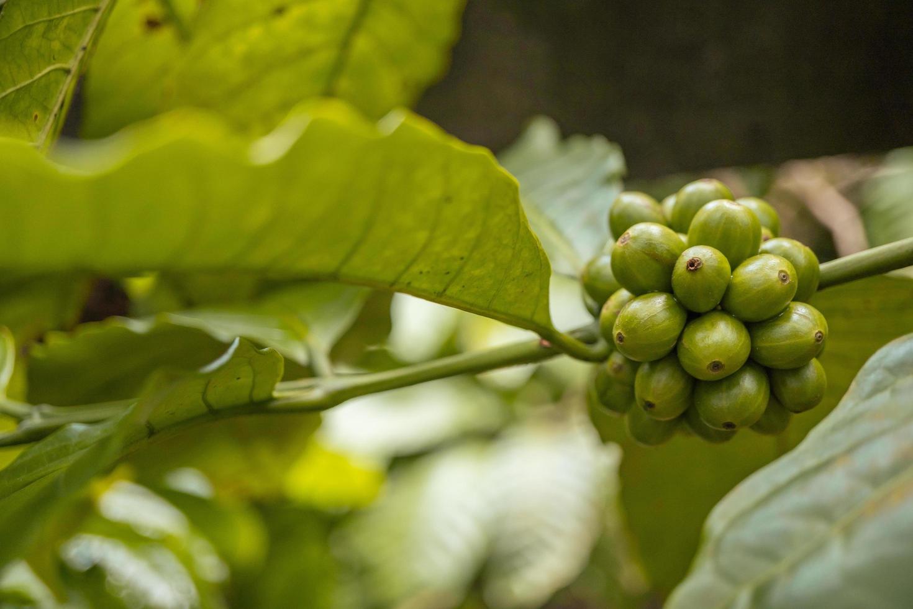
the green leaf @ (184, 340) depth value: 9 in
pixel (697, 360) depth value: 6 in
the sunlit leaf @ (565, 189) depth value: 10 in
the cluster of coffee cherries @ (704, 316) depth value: 7 in
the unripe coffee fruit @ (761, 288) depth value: 6 in
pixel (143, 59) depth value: 10 in
